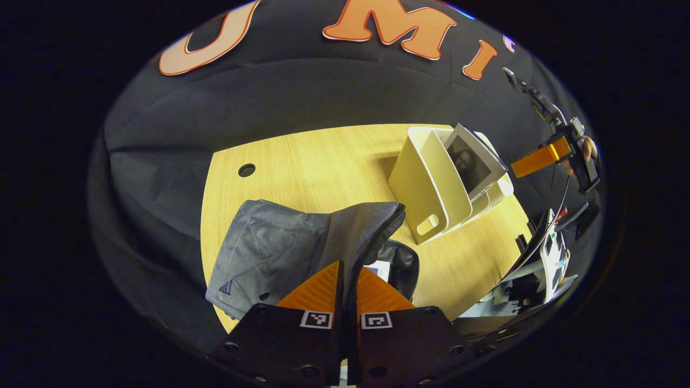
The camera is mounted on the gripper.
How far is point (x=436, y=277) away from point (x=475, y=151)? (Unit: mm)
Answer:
~348 mm
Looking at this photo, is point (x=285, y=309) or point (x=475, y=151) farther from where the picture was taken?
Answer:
point (x=475, y=151)
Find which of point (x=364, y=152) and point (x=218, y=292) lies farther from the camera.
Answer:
point (x=364, y=152)
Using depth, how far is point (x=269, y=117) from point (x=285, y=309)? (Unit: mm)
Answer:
~535 mm
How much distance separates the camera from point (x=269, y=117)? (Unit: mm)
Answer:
~431 mm
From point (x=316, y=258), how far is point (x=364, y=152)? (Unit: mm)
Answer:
~384 mm
